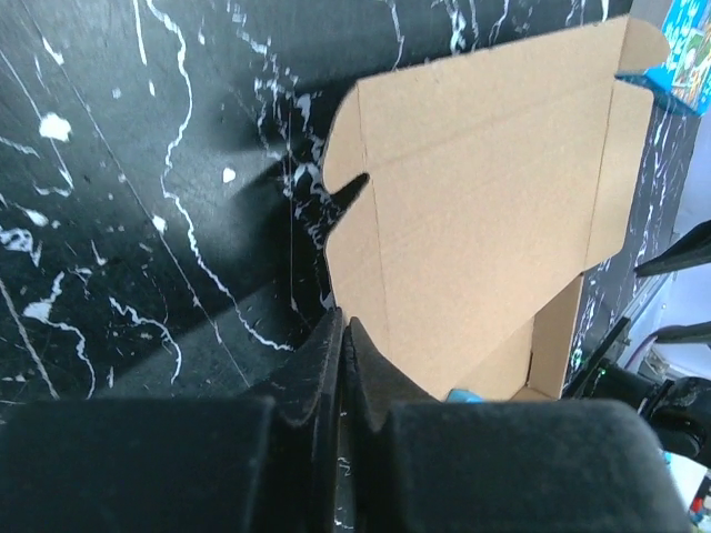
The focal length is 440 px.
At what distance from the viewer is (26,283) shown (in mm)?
114

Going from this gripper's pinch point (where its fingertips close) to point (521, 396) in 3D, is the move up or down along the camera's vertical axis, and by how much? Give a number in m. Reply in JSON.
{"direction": "down", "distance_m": 0.095}

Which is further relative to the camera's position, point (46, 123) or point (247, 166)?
point (247, 166)

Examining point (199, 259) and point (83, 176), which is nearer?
point (83, 176)

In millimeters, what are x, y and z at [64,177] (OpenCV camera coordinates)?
(-73, -24, 112)

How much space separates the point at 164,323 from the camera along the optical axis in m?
0.144

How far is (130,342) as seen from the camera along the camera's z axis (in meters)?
0.138

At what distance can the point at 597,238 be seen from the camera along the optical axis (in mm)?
286

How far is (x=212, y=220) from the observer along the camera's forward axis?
0.144 m

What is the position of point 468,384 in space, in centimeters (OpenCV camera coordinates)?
(8.7, 8.3, 31.4)

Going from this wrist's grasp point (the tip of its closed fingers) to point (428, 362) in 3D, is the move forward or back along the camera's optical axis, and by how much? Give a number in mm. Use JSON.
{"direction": "forward", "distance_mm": 57}

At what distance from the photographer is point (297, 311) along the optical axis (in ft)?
0.596

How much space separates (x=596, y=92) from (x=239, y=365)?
0.217 meters

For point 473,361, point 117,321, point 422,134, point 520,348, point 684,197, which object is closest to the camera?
point 117,321

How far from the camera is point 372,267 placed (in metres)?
0.162

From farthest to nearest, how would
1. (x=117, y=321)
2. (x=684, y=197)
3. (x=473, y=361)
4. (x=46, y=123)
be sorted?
(x=684, y=197) → (x=473, y=361) → (x=117, y=321) → (x=46, y=123)

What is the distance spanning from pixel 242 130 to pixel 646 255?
0.583 m

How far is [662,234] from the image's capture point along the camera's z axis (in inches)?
22.53

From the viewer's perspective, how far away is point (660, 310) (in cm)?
73.2

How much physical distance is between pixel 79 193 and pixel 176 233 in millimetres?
29

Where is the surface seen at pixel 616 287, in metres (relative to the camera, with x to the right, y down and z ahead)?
(0.313, 0.020, 0.504)

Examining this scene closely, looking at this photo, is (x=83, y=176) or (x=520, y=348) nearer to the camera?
(x=83, y=176)

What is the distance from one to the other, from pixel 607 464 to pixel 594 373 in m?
0.595

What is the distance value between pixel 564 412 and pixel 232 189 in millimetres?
130

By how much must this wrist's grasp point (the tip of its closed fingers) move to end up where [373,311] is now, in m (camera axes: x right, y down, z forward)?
(0.012, -0.003, 0.020)

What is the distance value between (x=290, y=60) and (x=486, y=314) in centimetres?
15.5

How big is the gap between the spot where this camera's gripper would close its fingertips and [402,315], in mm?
41
